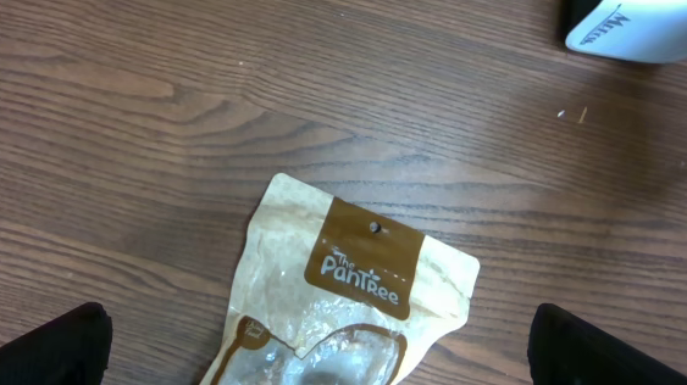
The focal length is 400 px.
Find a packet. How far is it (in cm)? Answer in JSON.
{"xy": [353, 288], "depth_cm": 26.9}
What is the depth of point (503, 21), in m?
0.295
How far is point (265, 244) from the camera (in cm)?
27.8
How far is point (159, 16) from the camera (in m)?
0.288
